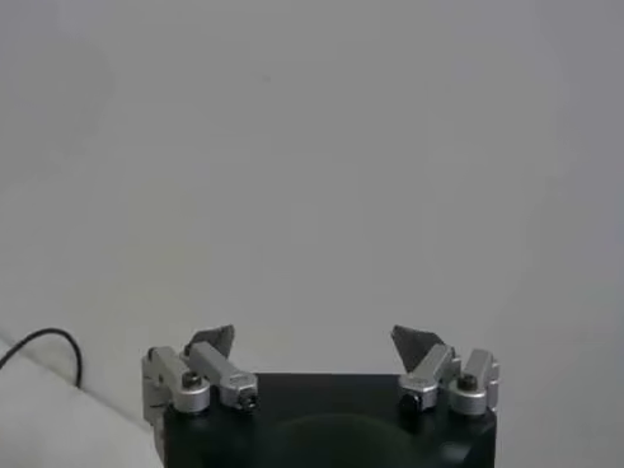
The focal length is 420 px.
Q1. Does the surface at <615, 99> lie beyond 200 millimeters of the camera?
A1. Yes.

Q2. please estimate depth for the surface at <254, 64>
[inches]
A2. 17.0

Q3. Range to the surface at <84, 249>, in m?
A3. 0.537

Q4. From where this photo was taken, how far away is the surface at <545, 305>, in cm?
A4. 36.5

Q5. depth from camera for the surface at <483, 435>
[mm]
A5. 135

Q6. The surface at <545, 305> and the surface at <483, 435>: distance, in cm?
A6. 27.3

